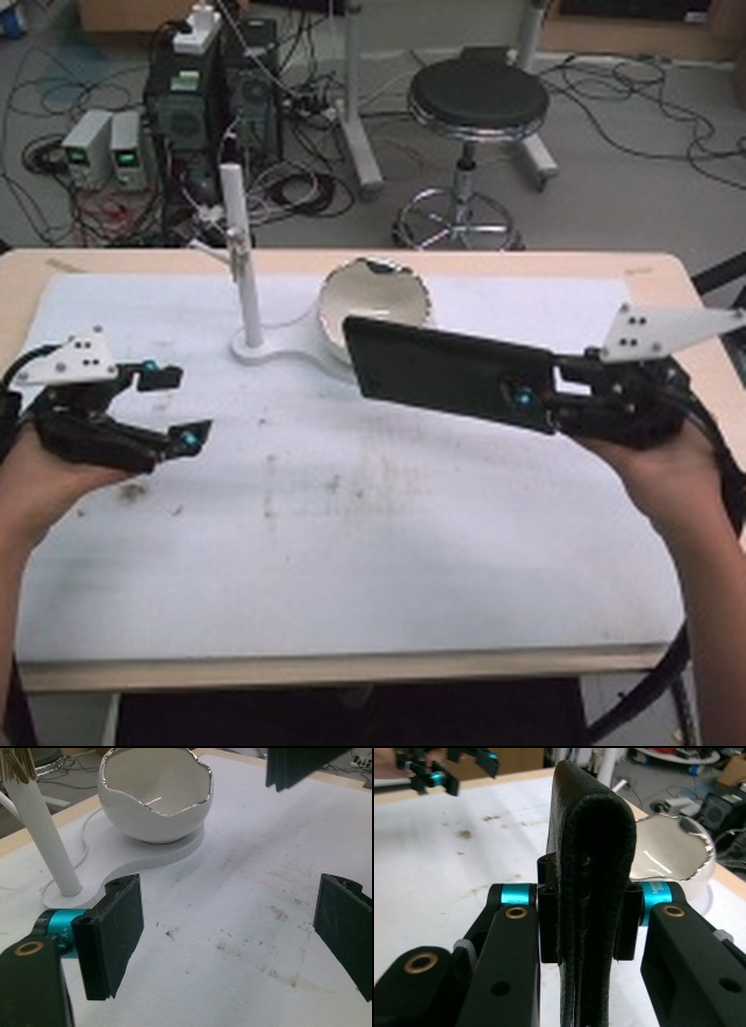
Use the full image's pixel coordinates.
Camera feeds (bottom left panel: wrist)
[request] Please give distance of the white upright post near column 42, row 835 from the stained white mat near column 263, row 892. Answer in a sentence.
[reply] A string stretched from the white upright post near column 42, row 835 to the stained white mat near column 263, row 892 would measure 221 mm.
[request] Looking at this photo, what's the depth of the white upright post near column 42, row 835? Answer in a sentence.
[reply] The camera is separated from the white upright post near column 42, row 835 by 219 mm.
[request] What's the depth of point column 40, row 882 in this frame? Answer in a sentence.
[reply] Point column 40, row 882 lies at roughly 300 mm from the camera.
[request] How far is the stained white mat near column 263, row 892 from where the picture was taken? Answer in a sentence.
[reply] The estimated depth of the stained white mat near column 263, row 892 from the camera is 281 mm.
